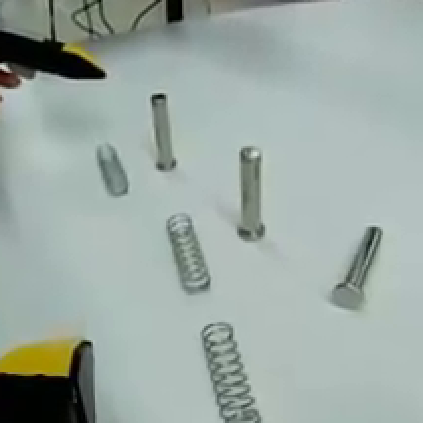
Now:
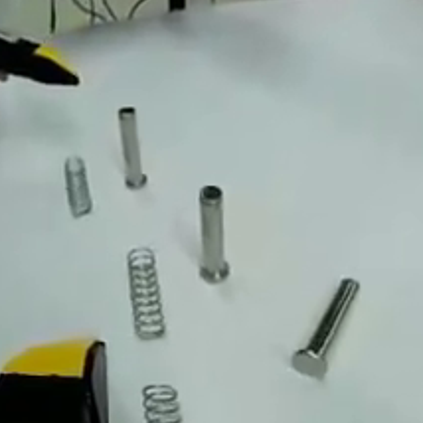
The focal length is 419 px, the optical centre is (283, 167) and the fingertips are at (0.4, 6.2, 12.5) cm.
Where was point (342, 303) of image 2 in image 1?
[370, 246]
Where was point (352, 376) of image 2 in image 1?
[387, 312]
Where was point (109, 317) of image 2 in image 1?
[156, 276]
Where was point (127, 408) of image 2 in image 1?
[183, 354]
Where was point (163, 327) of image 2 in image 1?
[207, 280]
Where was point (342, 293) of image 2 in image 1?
[370, 240]
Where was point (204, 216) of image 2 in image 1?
[244, 176]
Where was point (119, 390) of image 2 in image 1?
[174, 337]
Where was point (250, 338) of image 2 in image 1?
[290, 283]
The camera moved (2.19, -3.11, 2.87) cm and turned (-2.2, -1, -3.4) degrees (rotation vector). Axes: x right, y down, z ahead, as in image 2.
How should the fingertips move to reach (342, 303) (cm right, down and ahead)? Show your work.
In image 1: (370, 246)
Lens distortion: small
Without the rotation = (370, 246) rotated by (2.2, 1, 3.4) degrees = (373, 235)
Parallax in y = 235 − 303 = -68 px
Pixels from centre = 235 − 167 = 68 px
Depth = (focal length × move down − pixels from centre × move ahead) ÷ parallax = (419 × (-3.11) − 68 × 2.87) ÷ (-68) = (-1303.09 − 195.16) ÷ (-68) = -1498.25 ÷ (-68) = 22.0 cm
Right of the camera ≈ 3.3 cm
Down from the camera ≈ 7.5 cm
Offset = (right, down, depth) − fingertips = (3.3, 7.5, 22.0) − (0.4, 6.2, 12.5) = (2.9, 1.3, 9.5) cm
Between the fingers? no
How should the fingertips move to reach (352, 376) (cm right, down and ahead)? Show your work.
In image 1: (387, 312)
Lens distortion: too large to triangulate
Depth by eye ≈ 18.4 cm
Right of the camera ≈ 3.4 cm
Down from the camera ≈ 10.2 cm
Offset = (right, down, depth) − fingertips = (3.4, 10.2, 18.4) − (0.4, 6.2, 12.5) = (3.0, 4.0, 5.9) cm
Between the fingers? no
